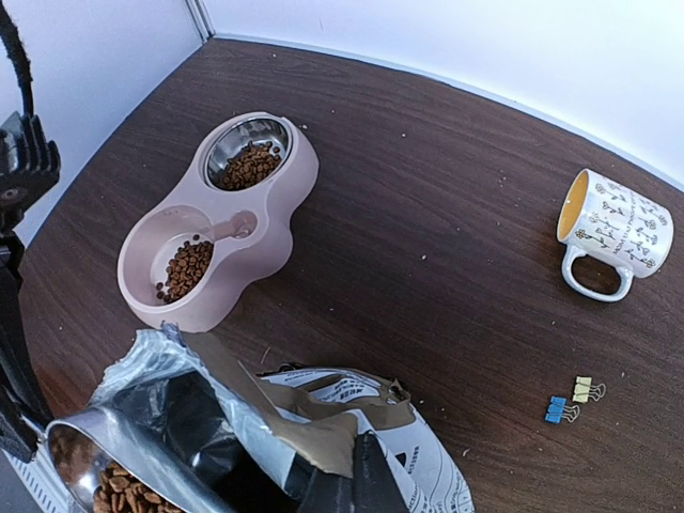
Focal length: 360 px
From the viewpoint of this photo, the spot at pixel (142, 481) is 3.8 inches away.
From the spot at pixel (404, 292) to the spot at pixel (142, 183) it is 16.1 inches.
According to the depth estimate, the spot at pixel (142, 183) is 18.9 inches from the camera.
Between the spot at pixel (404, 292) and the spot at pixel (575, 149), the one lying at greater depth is the spot at pixel (575, 149).
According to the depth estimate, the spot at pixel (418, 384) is 12.9 inches from the camera.
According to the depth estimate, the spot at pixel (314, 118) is 19.4 inches from the camera.
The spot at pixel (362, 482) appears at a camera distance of 2.6 inches.
